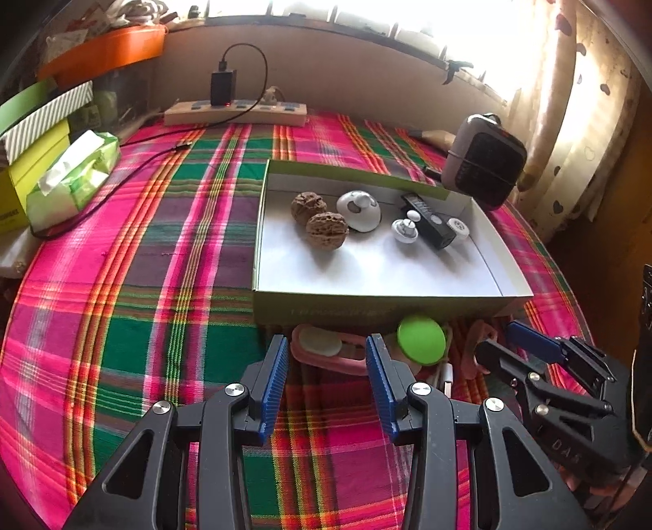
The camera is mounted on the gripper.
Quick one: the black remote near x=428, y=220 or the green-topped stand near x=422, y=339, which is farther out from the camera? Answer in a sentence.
Out of the green-topped stand near x=422, y=339 and the black remote near x=428, y=220, the one further from the camera is the black remote.
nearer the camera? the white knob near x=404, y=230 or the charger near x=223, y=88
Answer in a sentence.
When the white knob near x=404, y=230 and the charger near x=223, y=88 are compared by distance to the camera, the closer is the white knob.
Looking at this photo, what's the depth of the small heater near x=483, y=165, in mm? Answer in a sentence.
From the viewpoint of this photo, the small heater near x=483, y=165 is 275 mm away.
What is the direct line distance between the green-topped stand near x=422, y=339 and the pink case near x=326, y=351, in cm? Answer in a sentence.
The distance separating the green-topped stand near x=422, y=339 and the pink case near x=326, y=351 is roughly 6 cm.
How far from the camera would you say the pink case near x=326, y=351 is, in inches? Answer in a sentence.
The pink case near x=326, y=351 sits 5 in from the camera.
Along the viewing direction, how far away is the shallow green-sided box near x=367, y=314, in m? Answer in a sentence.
The depth of the shallow green-sided box near x=367, y=314 is 0.15 m.
